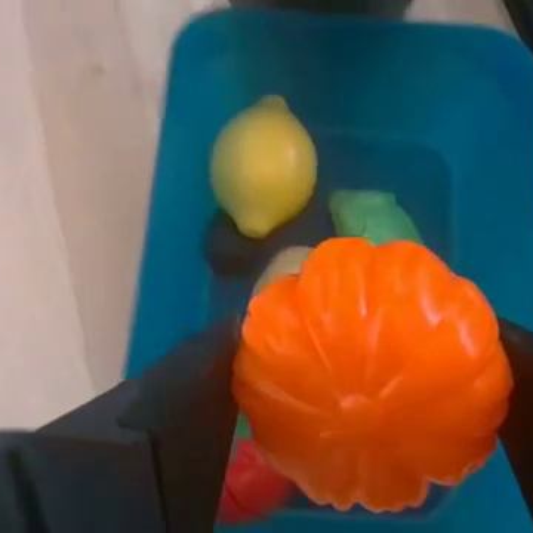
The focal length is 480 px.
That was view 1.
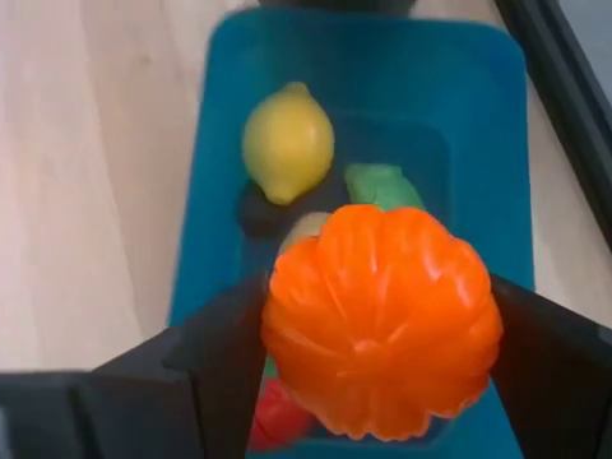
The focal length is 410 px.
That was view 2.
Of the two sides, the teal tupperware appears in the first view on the right.
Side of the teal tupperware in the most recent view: right.
